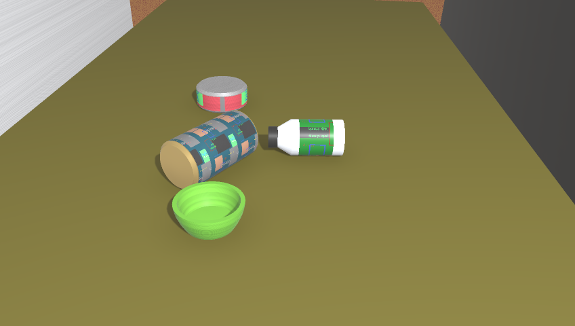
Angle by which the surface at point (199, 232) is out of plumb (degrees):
22
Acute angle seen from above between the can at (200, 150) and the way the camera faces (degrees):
35
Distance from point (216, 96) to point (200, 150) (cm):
22.4
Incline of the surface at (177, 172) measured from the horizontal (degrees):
90
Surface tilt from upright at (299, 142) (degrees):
12
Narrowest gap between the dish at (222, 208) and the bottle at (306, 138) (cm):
12.3
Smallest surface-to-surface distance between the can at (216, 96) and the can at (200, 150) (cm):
11.0
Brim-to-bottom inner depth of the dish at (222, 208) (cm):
2.5
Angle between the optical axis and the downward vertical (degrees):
59
